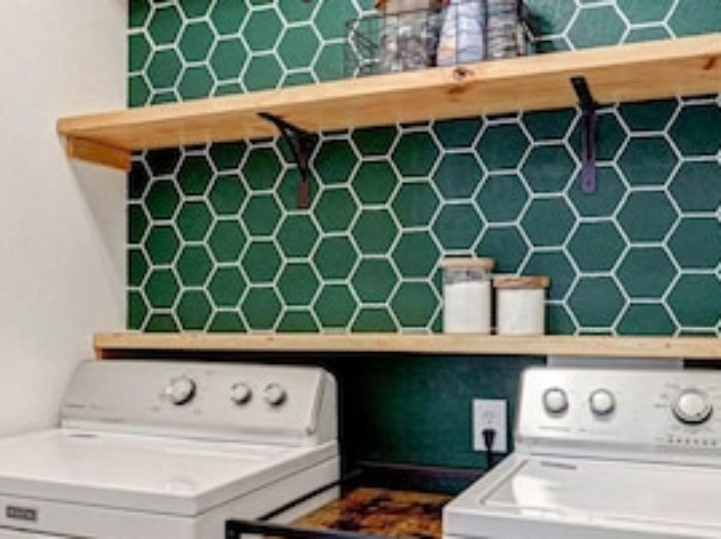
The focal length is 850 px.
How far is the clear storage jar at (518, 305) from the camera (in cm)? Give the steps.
Endpoints: (521, 275), (521, 336)
True size ~ 13.3 cm
Size in pixels = 336 - 275 = 61 px
Distance = focal length * true size / size in pixels = 850 * 13.3 / 61 = 185.3 cm
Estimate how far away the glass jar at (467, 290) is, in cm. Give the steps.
Endpoints: (467, 256), (467, 334)
True size ~ 17.3 cm
Size in pixels = 334 - 256 = 78 px
Distance = focal length * true size / size in pixels = 850 * 17.3 / 78 = 188.5 cm
